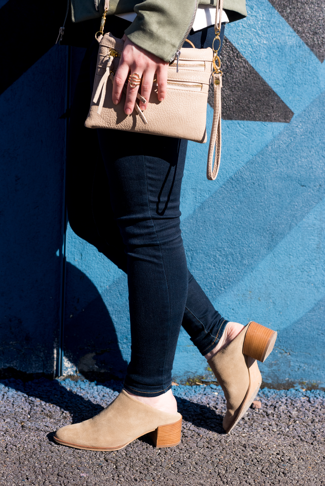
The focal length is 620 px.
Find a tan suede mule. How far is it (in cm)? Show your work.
Pixel: (122, 426)
Opposite edges: (55, 434), (181, 420)
Size in the image = √((181 - 55)² + (434 - 420)²) = 127 px
Physical size ≈ 26.1 cm
Distance from the camera = focal length × physical size / size in the image = 620 × 26.1 / 127 = 127.4 cm
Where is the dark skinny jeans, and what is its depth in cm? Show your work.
Pixel: (139, 230)
Opposite edges: (107, 23), (169, 387)
Size in the image = √((169 - 107)² + (387 - 23)²) = 369 px
Physical size ≈ 73.4 cm
Distance from the camera = focal length × physical size / size in the image = 620 × 73.4 / 369 = 123.3 cm
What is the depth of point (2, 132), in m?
1.49
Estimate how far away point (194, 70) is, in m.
1.13
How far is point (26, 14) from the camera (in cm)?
145.3
